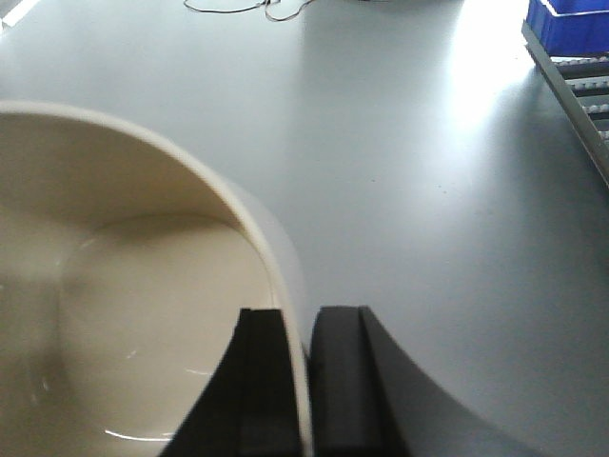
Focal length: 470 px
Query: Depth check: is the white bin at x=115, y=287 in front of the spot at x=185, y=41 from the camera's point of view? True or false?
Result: true
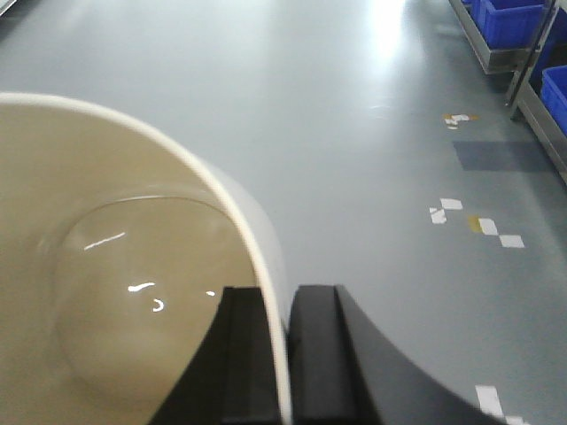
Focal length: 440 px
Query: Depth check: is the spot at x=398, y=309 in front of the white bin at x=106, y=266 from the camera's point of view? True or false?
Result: false
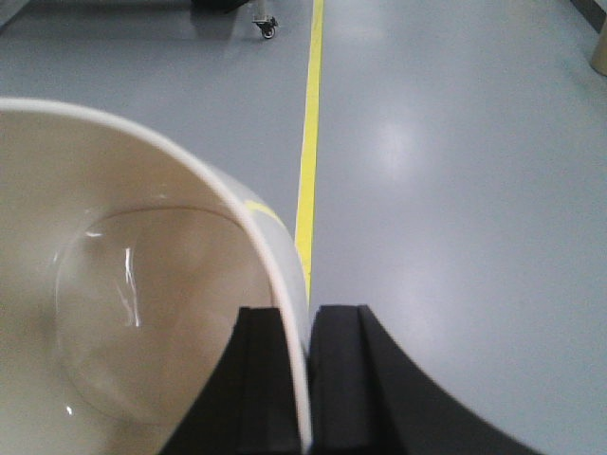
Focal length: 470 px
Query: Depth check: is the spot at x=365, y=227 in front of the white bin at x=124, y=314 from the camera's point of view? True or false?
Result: false
